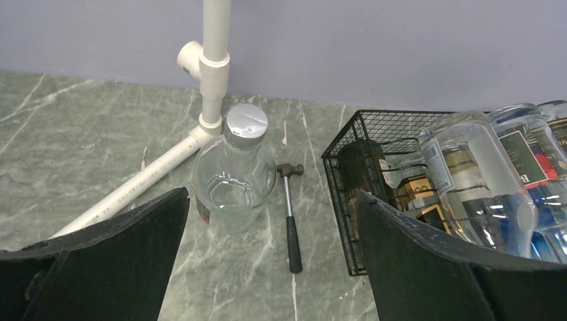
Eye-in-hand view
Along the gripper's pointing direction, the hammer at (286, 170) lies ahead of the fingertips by 20.2 cm.
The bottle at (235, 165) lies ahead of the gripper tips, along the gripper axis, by 9.5 cm.
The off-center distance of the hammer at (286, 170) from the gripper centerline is 1.0 cm to the right.
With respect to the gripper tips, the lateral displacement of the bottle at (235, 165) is 4.2 cm to the left.
